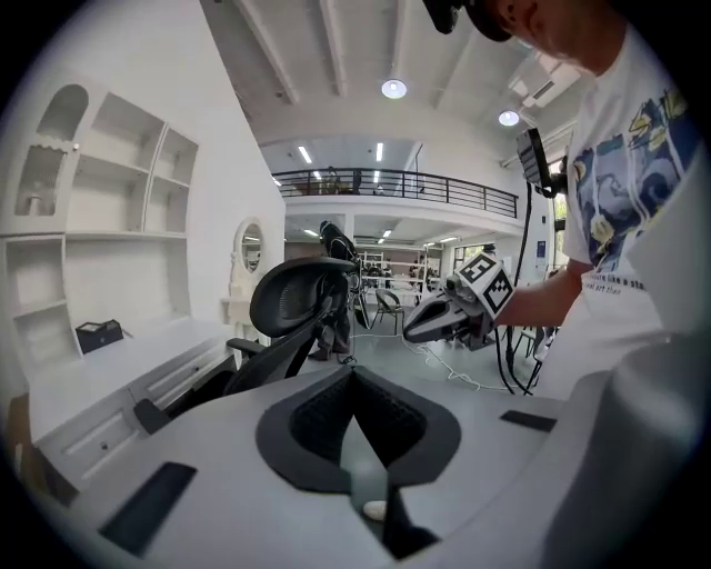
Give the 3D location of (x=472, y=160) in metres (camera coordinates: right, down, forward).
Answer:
(3.638, -3.809, 3.822)

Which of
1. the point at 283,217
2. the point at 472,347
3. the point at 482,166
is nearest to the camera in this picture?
the point at 472,347

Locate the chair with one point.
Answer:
(294, 307)

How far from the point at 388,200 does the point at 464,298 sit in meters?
4.409

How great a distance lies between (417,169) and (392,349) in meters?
5.210

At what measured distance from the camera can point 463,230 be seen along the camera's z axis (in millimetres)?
4665

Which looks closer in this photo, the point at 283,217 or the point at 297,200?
the point at 283,217

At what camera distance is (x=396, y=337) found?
2484mm

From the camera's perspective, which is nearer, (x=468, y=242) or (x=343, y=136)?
(x=343, y=136)

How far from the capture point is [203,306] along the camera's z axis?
1108 mm

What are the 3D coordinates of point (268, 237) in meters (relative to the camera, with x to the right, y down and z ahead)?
(-1.193, -0.651, 2.133)

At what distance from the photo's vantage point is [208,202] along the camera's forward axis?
1.034 m

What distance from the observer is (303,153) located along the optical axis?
4435 mm

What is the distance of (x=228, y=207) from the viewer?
1296mm

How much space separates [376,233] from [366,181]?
1772mm

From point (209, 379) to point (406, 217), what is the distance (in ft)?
15.186

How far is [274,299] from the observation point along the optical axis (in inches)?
10.58

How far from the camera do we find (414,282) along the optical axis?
4453 millimetres
